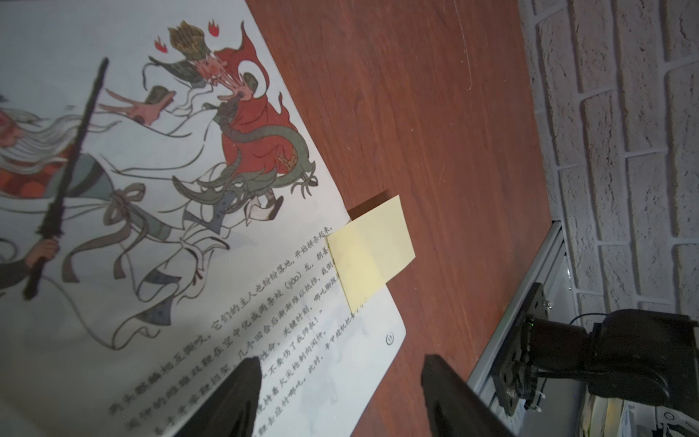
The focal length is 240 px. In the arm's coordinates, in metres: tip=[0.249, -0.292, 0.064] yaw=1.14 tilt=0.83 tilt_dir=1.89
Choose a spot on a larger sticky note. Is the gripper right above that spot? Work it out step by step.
Larger sticky note: pixel (372, 251)
Going straight down, the gripper lands at: (287, 322)
Error right in the image ≈ 0.067 m
Error up in the image ≈ 0.034 m
Image right, in the arm's axes = (cos(yaw), sin(yaw)) = (cos(1.14), sin(1.14)) = (0.418, 0.909)
Image up, in the arm's axes = (-sin(yaw), cos(yaw)) = (-0.909, 0.418)
Move = error right × image right + error up × image up = 0.067 × (0.418, 0.909) + 0.034 × (-0.909, 0.418) = (-0.003, 0.075) m
Goal = tip + move = (0.249, -0.292) + (-0.003, 0.075) = (0.246, -0.217) m
Length of the move = √((-0.003)² + 0.075²) = 0.075 m
Lined up (within 0.02 m)? 0.075 ≥ 0.02, so no
